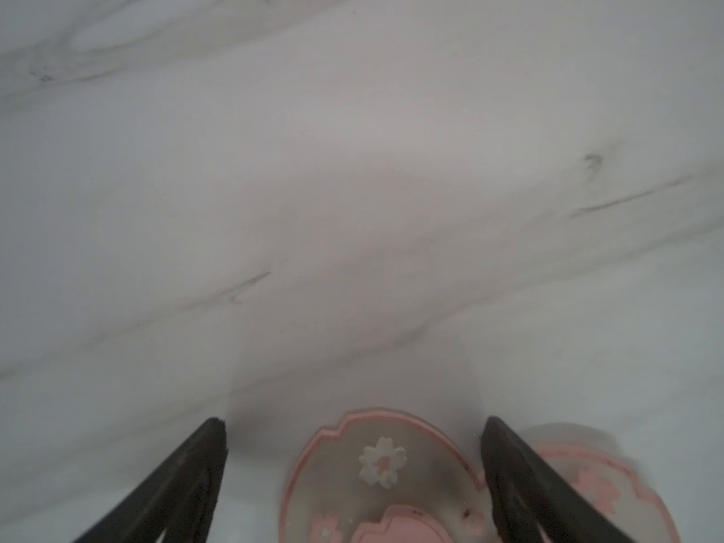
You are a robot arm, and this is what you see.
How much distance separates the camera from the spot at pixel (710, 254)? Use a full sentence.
From the lens, the spot at pixel (710, 254) is about 10.4 cm away.
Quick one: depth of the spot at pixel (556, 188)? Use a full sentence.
The scene depth at the spot at pixel (556, 188) is 10.6 cm.
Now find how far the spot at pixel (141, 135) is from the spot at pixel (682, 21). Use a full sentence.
Measured point to point, the spot at pixel (682, 21) and the spot at pixel (141, 135) are 19.7 cm apart.
